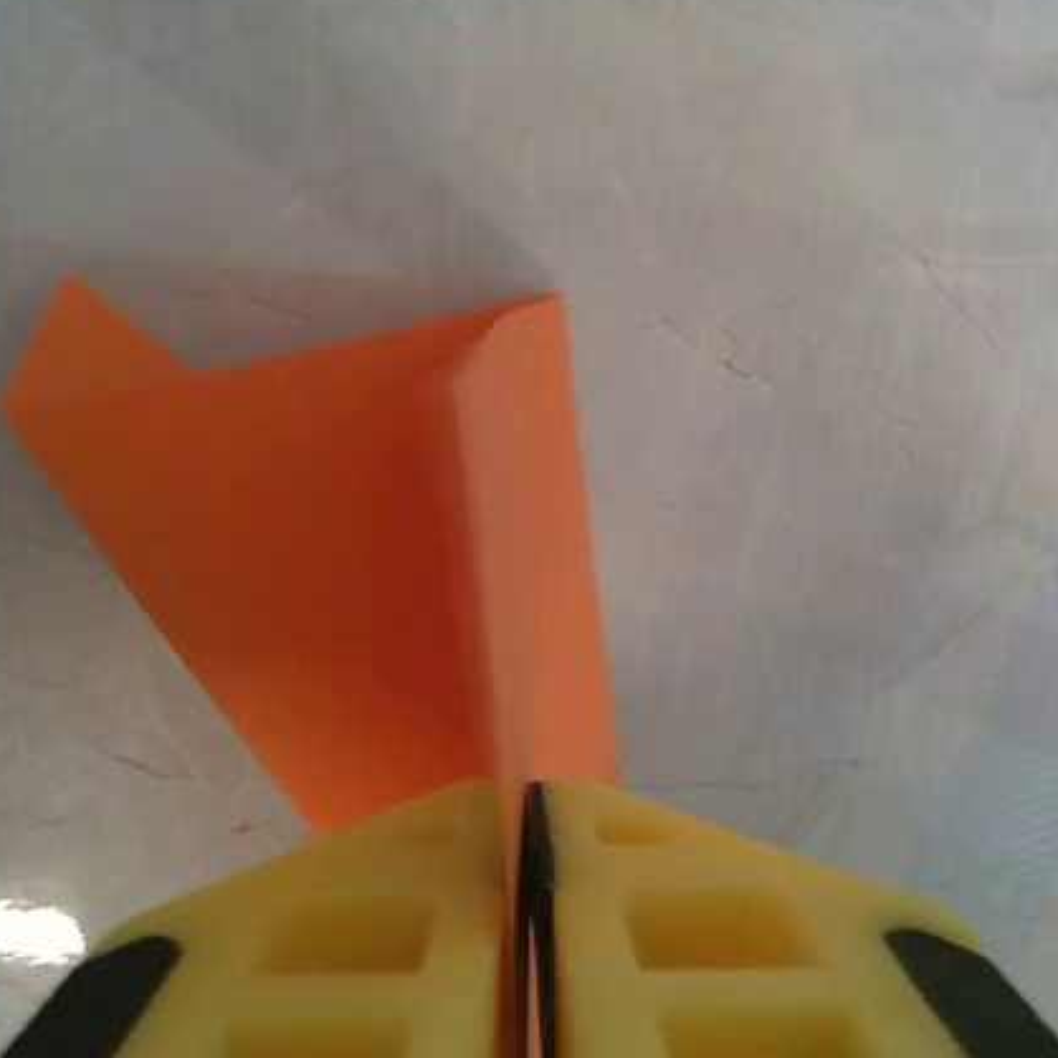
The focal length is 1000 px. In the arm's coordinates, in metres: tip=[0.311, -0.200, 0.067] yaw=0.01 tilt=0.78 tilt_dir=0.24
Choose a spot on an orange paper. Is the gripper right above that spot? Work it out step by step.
Orange paper: at (345, 525)
Spot straight below the gripper: (263, 654)
Error right in the image ≈ 0.011 m
Error up in the image ≈ 0.015 m
Image right, in the arm's axes = (cos(yaw), sin(yaw)) = (cos(0.01), sin(0.01)) = (1.000, 0.010)
Image up, in the arm's axes = (-sin(yaw), cos(yaw)) = (-0.010, 1.000)
Move = error right · image right + error up · image up = 0.011 · (1.000, 0.010) + 0.015 · (-0.010, 1.000) = (0.011, 0.015) m
Goal = tip + move = (0.311, -0.200) + (0.011, 0.015) = (0.322, -0.185) m
Distance to move = √(0.011² + 0.015²) = 0.019 m
Lined up (within 0.02 m)? 0.019 < 0.02, so yes
